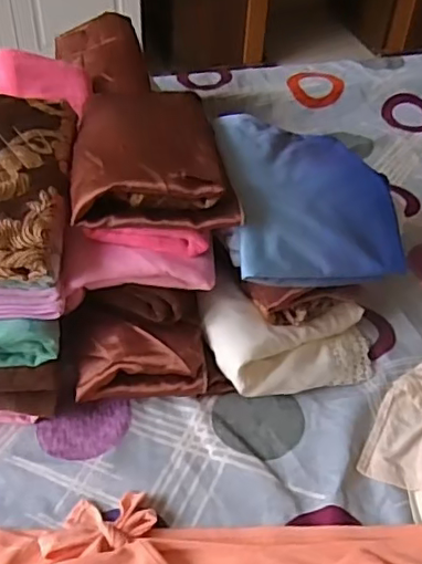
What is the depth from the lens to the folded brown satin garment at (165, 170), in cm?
63.1
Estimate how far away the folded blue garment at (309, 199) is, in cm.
67.0
